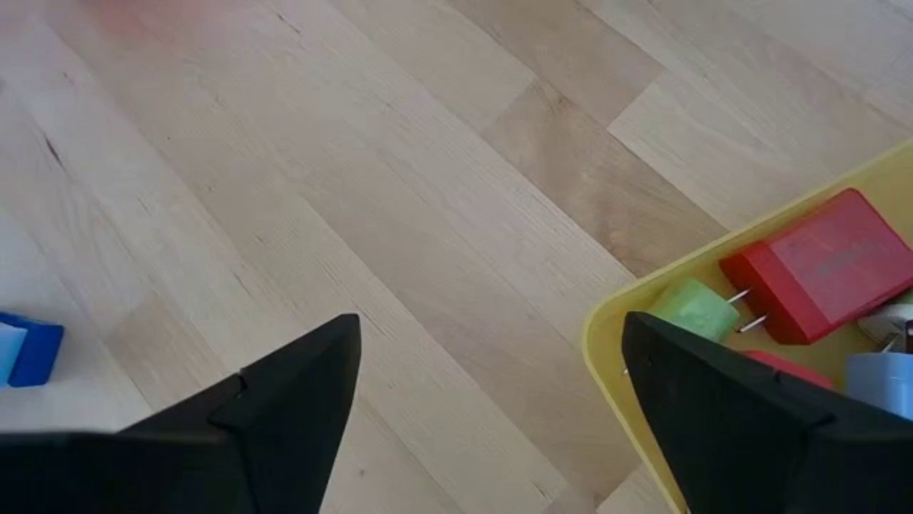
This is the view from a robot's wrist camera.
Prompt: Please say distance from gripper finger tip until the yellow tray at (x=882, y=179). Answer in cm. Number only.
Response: 22.7

